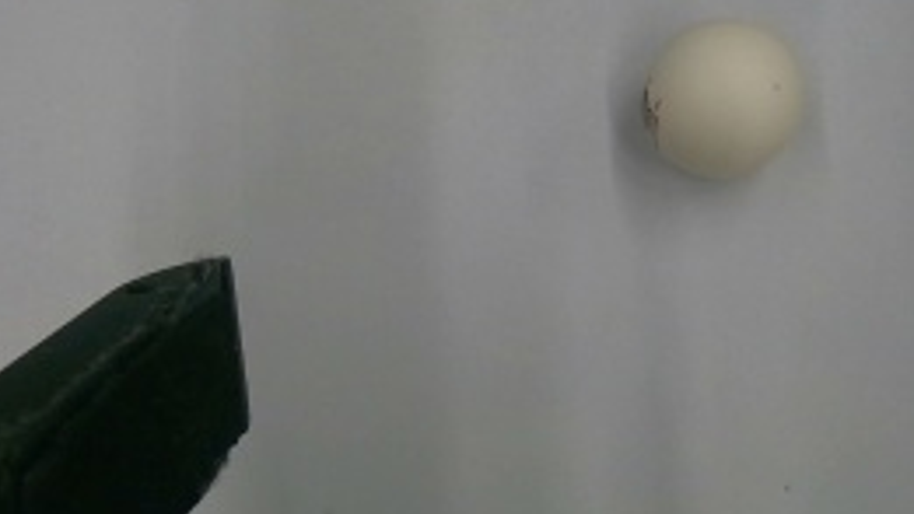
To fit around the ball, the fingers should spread 3.9 cm.
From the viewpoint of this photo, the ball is 18.1 cm away.
